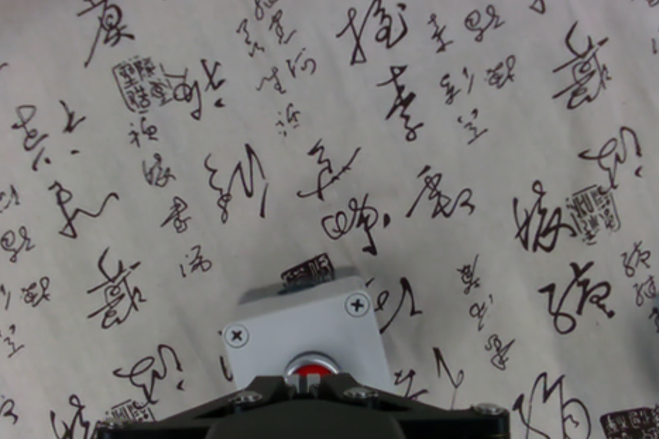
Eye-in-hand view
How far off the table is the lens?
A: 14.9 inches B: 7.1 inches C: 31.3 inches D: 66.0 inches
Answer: A
